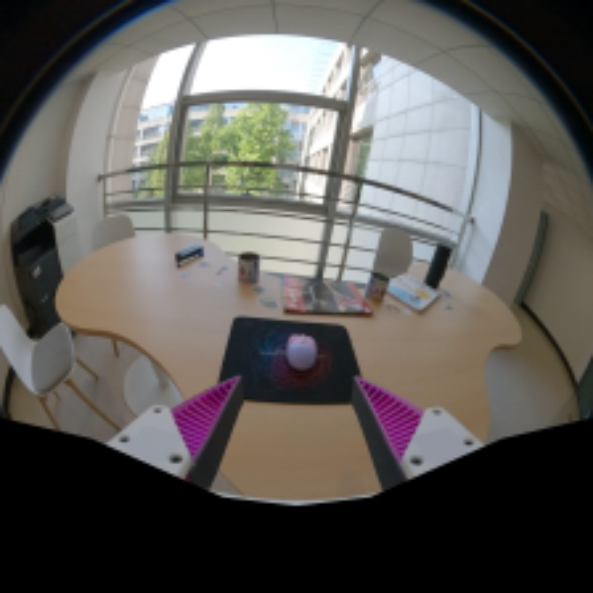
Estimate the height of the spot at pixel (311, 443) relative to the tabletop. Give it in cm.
0.0 centimetres.
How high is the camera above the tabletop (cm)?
37.5 centimetres.
